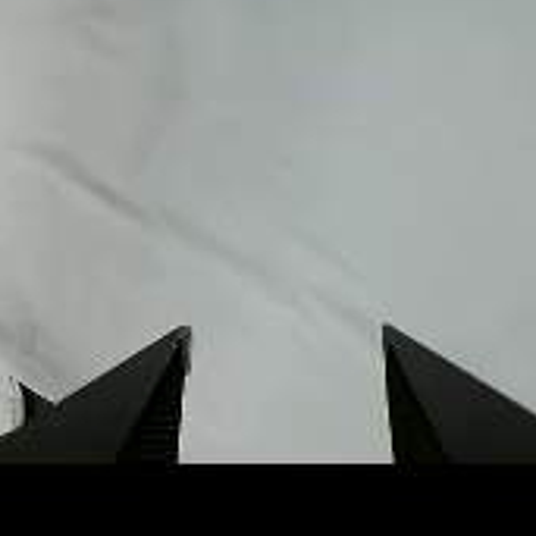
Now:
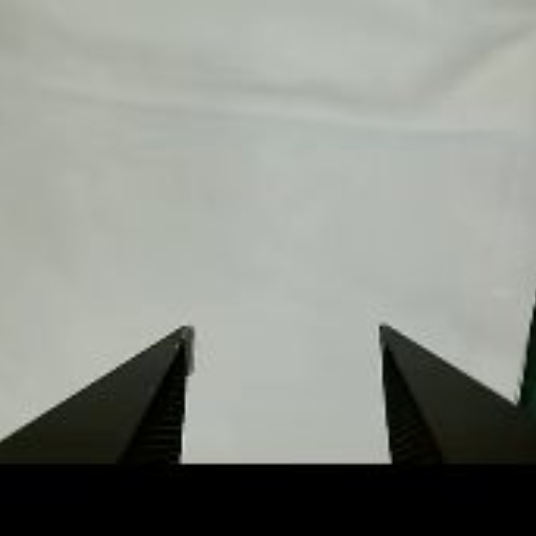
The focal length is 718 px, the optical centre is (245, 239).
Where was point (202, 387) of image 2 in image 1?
[350, 421]
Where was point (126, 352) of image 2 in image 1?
[281, 379]
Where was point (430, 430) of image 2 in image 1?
on the gripper
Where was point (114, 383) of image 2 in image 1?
on the gripper
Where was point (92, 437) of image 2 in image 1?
on the gripper
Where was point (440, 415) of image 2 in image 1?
on the gripper
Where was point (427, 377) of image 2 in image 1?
on the gripper
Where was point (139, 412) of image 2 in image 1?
on the gripper
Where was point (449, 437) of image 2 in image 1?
on the gripper
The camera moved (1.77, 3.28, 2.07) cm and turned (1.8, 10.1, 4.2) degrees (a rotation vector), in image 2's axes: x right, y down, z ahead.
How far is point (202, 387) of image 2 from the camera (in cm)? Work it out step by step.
Same point in image 1: (350, 421)
Lens distortion: small
With the camera's turn undone = (350, 421) rotated by (-1.8, -10.1, -4.2) degrees = (237, 439)
Shift in y = 439 - 387 = 52 px
Pixels from centre = 439 - 239 = 200 px
Depth = (focal length * move down - pixels from centre * move ahead) / shift = (718 * 3.28 - 200 * 2.07) / 52 = (2355.04 - 414) / 52 = 1941.04 / 52 = 37.3 cm
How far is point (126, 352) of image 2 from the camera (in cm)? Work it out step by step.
Same point in image 1: (281, 379)
Lens distortion: small
With the camera's turn undone = (281, 379) rotated by (-1.8, -10.1, -4.2) degrees = (165, 405)
Shift in y = 405 - 352 = 53 px
Pixels from centre = 405 - 239 = 166 px
Depth = (focal length * move down - pixels from centre * move ahead) / shift = (718 * 3.28 - 166 * 2.07) / 53 = (2355.04 - 343.62) / 53 = 2011.42 / 53 = 38.0 cm
